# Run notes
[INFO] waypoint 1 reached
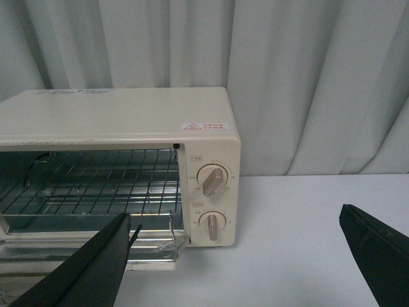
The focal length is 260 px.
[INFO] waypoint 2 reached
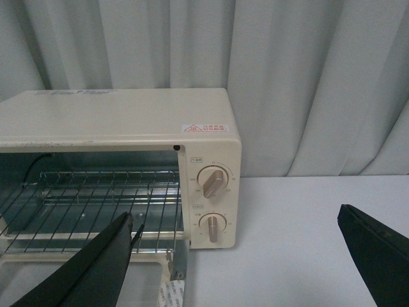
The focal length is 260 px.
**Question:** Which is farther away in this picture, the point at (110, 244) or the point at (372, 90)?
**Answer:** the point at (372, 90)

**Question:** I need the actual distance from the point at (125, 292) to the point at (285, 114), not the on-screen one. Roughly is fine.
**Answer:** 39 cm

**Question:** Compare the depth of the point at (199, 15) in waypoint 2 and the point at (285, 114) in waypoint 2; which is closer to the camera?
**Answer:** the point at (199, 15) in waypoint 2

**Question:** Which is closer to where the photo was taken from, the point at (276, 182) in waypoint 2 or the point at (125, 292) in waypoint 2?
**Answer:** the point at (125, 292) in waypoint 2

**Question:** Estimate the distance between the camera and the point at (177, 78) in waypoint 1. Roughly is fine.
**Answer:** 44 cm

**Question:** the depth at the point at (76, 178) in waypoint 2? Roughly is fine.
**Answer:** 47 cm

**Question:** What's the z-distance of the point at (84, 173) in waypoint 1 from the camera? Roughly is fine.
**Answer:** 48 cm

